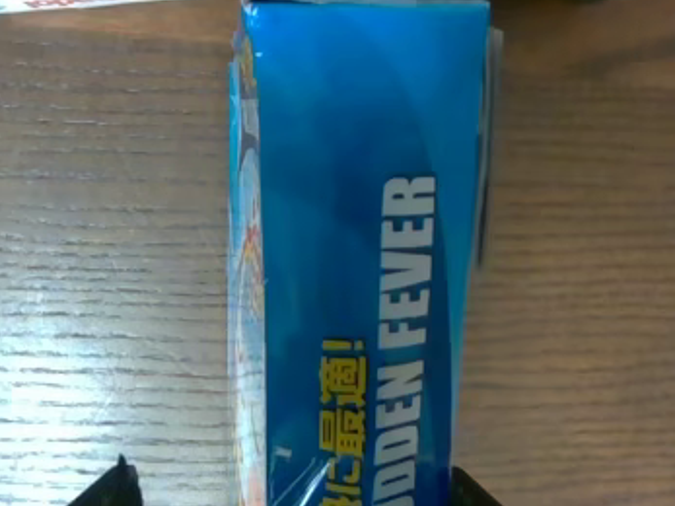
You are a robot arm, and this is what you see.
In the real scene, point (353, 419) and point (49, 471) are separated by 6 inches, point to point.
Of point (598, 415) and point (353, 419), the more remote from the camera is point (598, 415).
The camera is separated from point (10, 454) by 7 inches.
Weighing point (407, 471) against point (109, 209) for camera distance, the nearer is point (407, 471).
